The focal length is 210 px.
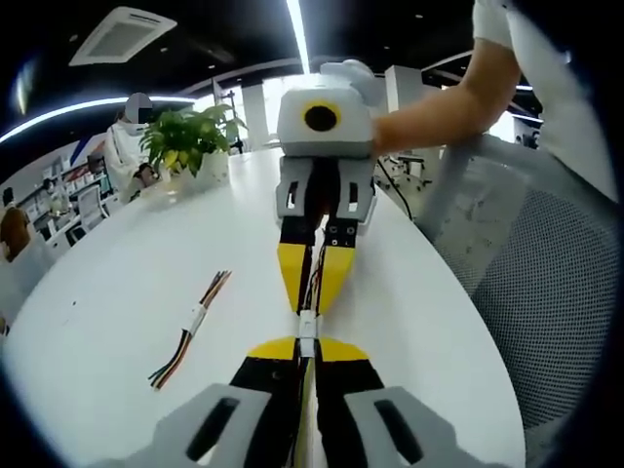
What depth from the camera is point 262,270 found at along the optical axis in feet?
0.769

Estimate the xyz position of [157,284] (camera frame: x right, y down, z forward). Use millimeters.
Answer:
(-208, 56, 222)

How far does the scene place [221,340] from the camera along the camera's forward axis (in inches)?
6.02

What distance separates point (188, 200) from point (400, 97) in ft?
16.760

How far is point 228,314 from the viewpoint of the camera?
18.0cm

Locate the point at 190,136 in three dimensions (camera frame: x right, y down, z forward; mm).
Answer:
(-371, -331, 503)

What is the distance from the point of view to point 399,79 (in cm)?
333.6

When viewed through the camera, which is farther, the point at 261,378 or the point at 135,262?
the point at 135,262

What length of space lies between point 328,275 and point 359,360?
0.073m

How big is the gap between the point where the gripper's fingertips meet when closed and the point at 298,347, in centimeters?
2.2

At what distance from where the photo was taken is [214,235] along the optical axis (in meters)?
0.326

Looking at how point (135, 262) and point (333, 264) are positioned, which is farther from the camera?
point (135, 262)

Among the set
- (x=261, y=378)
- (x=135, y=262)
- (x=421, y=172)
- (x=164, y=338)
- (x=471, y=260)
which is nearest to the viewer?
(x=261, y=378)

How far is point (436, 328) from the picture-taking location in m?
0.142

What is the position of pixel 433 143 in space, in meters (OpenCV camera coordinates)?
(0.181, -0.145, 0.236)

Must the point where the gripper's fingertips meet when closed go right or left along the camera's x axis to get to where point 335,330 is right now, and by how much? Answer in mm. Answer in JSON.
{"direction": "right", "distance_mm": 24}

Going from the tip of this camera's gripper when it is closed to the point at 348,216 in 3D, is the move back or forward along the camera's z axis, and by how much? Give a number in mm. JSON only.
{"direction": "forward", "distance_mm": 35}

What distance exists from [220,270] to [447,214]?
31.9 centimetres

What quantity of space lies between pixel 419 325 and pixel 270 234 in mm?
236

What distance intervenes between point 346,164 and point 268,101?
18.479 feet

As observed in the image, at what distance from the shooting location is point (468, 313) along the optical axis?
145 mm

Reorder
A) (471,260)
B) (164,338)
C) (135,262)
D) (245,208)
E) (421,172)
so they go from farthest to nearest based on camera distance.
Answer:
(421,172) → (245,208) → (135,262) → (471,260) → (164,338)

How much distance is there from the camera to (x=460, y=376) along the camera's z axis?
0.320ft

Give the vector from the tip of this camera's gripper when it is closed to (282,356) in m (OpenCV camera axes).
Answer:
(-0.011, 0.005, -0.035)

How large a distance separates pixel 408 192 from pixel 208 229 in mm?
3101

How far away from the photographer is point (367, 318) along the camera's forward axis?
0.541ft

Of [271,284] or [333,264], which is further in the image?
[271,284]
